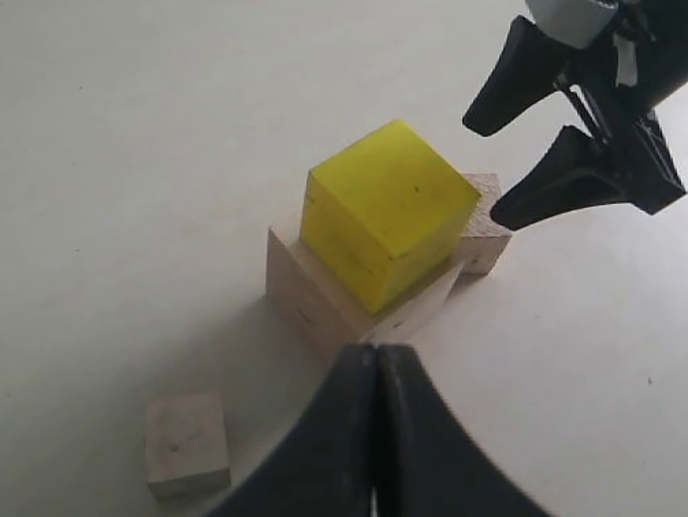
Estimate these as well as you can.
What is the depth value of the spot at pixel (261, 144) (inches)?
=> Looks like 19.5 inches.
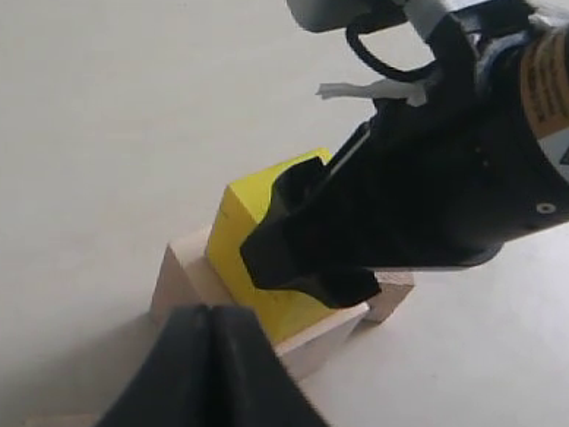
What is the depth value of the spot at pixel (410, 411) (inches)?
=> Looks like 17.8 inches.
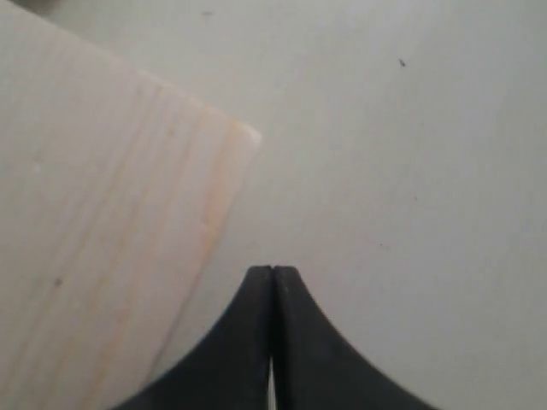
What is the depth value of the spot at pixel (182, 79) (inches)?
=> Looks like 5.9 inches.
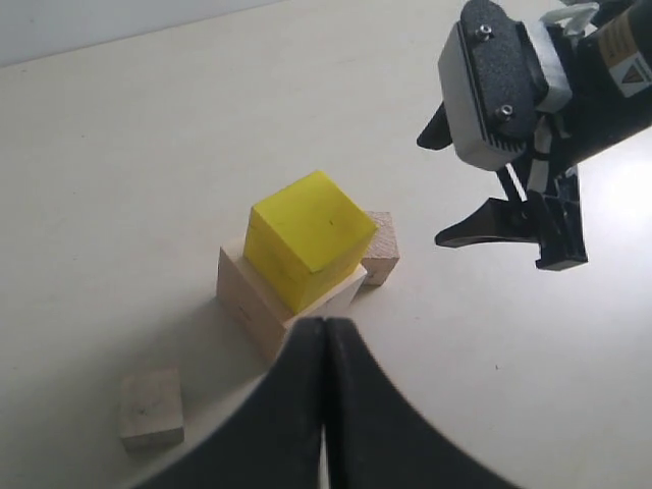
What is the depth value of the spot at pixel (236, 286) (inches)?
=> Looks like 14.9 inches.
